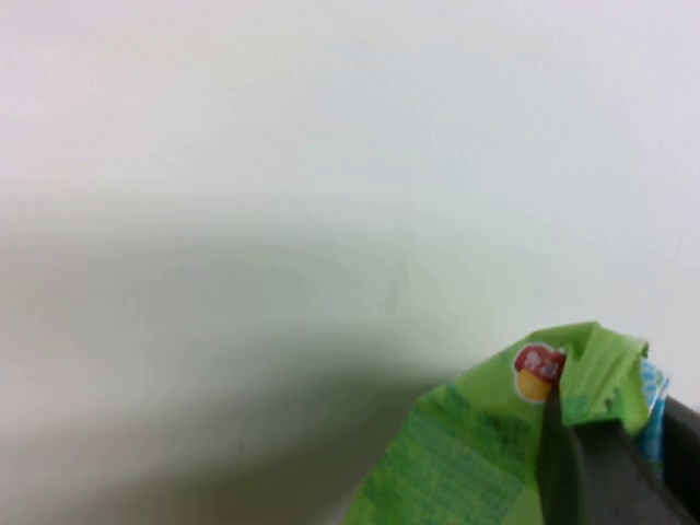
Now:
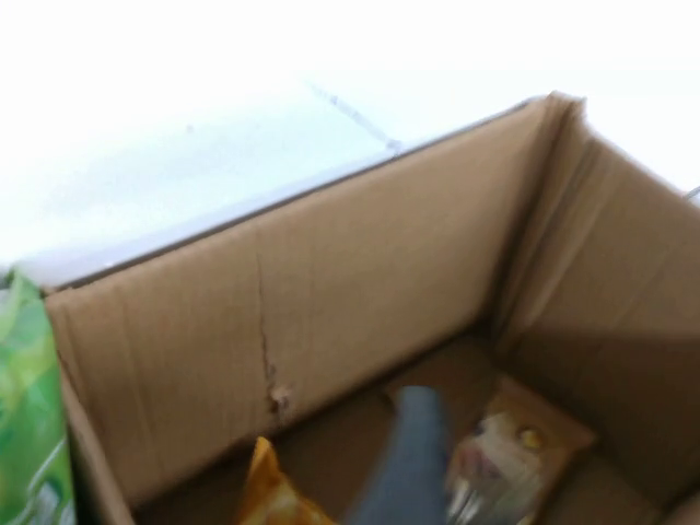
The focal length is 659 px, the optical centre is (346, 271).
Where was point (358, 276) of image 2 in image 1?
out of view
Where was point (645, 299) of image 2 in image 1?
out of view
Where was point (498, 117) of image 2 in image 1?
out of view
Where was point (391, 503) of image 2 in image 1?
on the gripper
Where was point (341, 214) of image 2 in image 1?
out of view
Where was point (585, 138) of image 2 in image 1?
out of view
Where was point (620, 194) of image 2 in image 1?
out of view
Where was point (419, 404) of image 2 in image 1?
on the gripper
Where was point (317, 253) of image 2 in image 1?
out of view
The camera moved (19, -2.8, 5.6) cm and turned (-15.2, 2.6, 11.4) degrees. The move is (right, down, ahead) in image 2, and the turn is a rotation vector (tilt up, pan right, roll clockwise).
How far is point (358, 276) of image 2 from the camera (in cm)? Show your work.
In image 1: out of view, so can't triangulate
Depth by eye ≈ 30.8 cm
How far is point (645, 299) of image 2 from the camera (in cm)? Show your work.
In image 1: out of view, so can't triangulate
Depth by eye ≈ 35.2 cm
